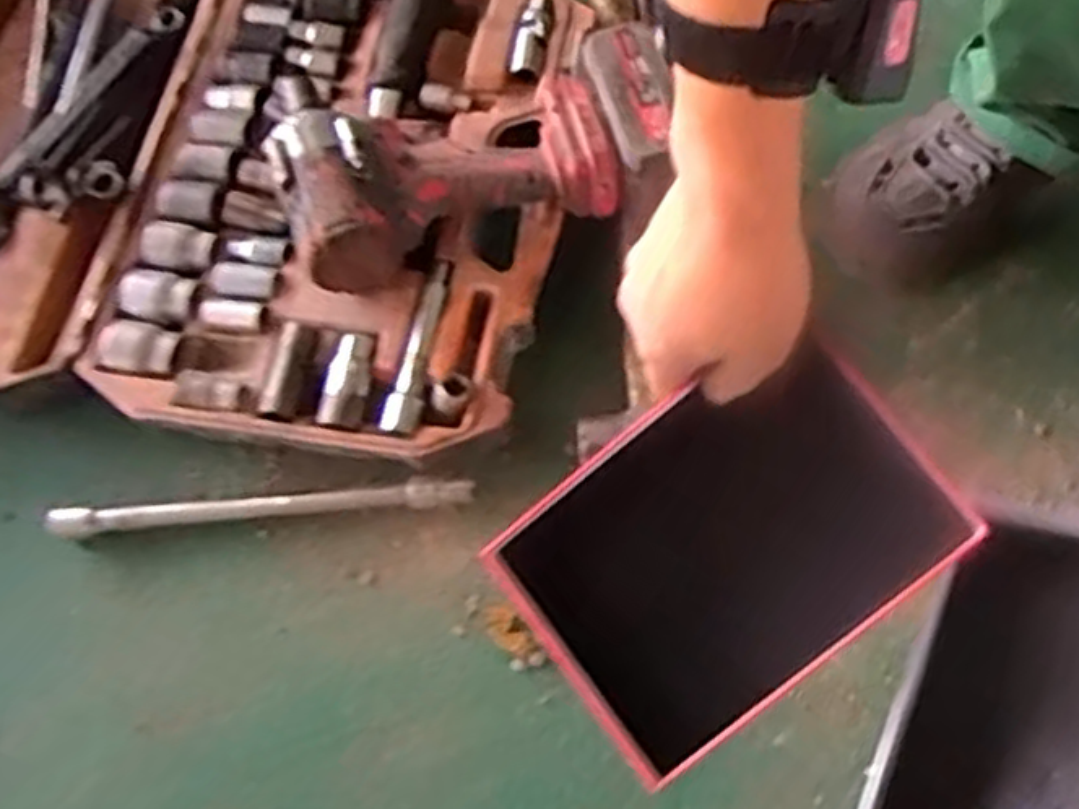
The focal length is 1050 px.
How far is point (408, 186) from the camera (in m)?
0.656
